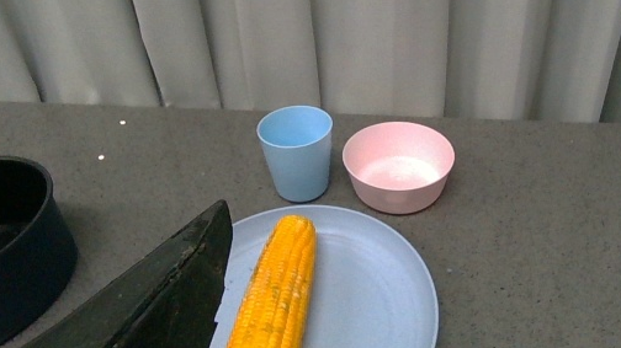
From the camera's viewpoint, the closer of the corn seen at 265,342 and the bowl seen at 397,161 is the corn.
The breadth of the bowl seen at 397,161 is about 4.5 inches.
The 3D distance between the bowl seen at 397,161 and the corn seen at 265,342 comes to 11.1 inches.
